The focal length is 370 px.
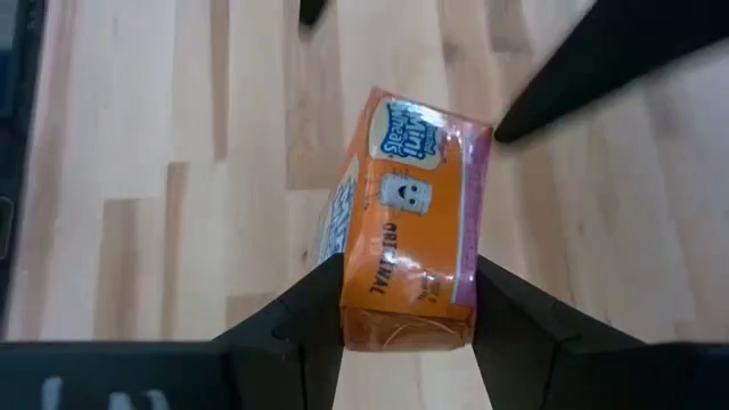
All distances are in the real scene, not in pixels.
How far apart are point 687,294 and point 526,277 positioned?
129mm

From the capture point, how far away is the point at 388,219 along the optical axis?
9.6 cm

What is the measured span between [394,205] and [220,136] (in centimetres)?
22.8

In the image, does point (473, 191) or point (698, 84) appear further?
point (698, 84)

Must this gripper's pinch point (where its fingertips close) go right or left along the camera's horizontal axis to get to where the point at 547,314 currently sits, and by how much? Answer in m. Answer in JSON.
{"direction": "right", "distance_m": 0.023}

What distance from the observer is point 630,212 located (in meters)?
0.296

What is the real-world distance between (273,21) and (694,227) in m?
0.387

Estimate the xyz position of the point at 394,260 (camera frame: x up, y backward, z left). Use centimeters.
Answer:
(-1.3, -9.3, -0.7)

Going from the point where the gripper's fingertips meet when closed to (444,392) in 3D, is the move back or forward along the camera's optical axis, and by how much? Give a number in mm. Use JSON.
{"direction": "forward", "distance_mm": 147}

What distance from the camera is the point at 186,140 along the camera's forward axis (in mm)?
280

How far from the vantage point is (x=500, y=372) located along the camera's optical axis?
80 millimetres

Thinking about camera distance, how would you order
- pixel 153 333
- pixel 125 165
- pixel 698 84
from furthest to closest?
pixel 698 84 → pixel 125 165 → pixel 153 333

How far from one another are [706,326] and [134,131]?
1.510 ft

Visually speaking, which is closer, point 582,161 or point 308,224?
point 308,224

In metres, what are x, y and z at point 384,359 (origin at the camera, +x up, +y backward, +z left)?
(-0.107, -0.258, -0.011)

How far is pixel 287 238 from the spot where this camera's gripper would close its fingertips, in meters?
0.176

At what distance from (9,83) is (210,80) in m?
0.145

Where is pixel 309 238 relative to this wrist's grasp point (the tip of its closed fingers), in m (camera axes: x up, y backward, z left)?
(-0.005, -0.163, 0.054)

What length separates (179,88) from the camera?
28.9 centimetres

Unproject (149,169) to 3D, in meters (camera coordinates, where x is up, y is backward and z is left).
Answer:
(0.028, -0.273, 0.163)

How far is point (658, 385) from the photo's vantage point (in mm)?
42

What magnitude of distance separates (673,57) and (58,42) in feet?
1.278

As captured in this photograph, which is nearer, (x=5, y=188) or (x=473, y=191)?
(x=473, y=191)

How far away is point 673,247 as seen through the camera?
292 mm

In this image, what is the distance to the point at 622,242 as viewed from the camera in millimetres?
290

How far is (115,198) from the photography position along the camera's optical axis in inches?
10.47

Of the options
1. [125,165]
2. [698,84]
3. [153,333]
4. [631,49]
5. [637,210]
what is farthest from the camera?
[698,84]
